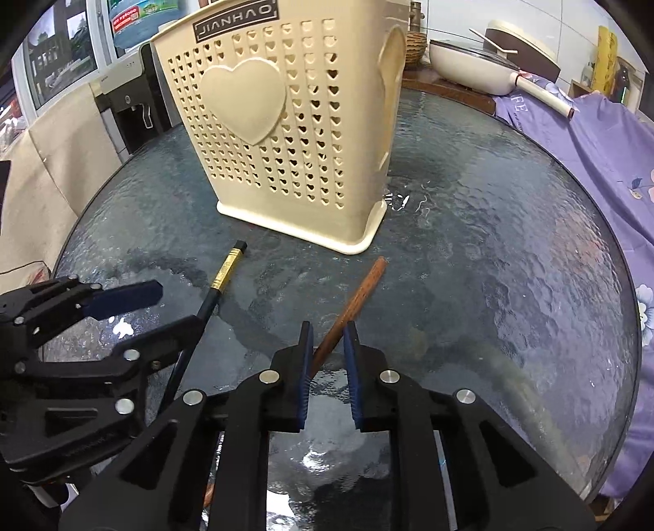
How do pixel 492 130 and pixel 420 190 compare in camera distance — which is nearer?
pixel 420 190

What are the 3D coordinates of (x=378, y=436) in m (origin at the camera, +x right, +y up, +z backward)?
(0.025, -0.083, -0.099)

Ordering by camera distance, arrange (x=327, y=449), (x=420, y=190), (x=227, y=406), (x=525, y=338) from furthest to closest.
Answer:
(x=420, y=190), (x=525, y=338), (x=327, y=449), (x=227, y=406)

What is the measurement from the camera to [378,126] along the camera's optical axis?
0.099m

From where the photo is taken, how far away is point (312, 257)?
16.6 centimetres

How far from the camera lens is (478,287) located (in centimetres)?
14.4

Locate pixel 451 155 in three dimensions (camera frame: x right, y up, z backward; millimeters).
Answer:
(143, 124, -245)

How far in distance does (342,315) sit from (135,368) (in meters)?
0.107

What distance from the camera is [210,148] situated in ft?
0.465

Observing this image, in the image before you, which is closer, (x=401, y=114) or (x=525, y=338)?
(x=525, y=338)

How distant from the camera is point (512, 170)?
23.3 cm

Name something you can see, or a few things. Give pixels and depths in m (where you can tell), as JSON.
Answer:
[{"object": "glass table", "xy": [511, 245]}, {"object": "cream holder", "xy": [286, 135], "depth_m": 0.111}]

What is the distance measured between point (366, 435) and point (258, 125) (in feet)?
0.532

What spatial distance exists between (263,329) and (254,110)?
117mm

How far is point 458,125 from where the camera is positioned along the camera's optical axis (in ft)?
1.012

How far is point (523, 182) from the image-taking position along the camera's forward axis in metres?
0.219

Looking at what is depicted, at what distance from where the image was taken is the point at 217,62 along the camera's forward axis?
0.084m

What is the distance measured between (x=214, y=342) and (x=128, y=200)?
0.803 ft
